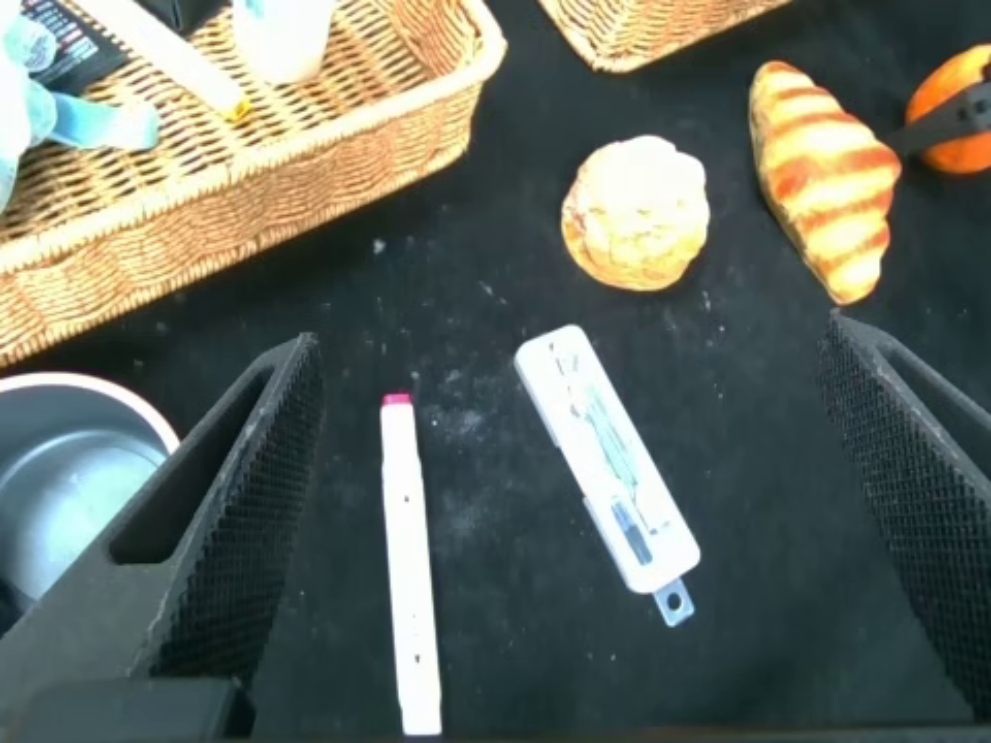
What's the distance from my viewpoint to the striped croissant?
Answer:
0.369 meters
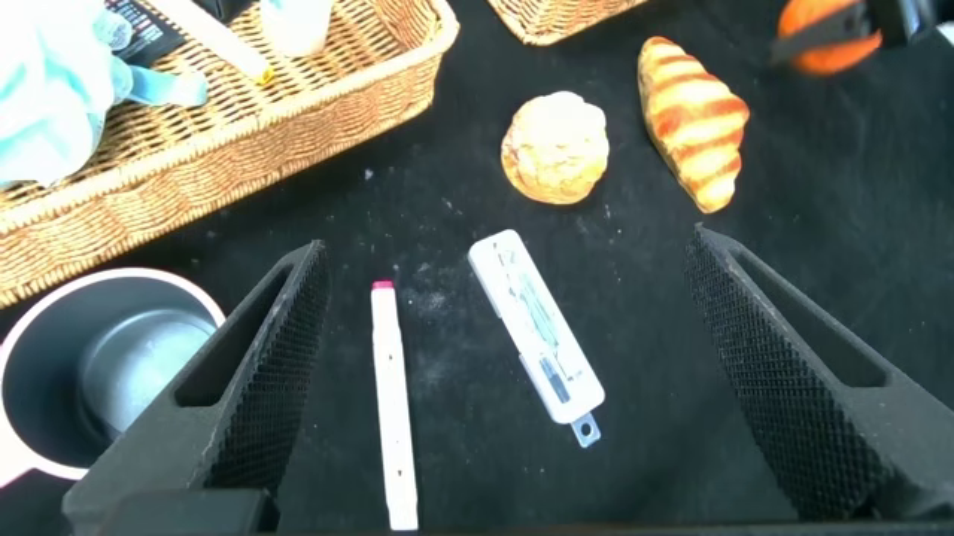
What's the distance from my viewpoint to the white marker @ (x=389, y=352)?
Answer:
0.274 meters
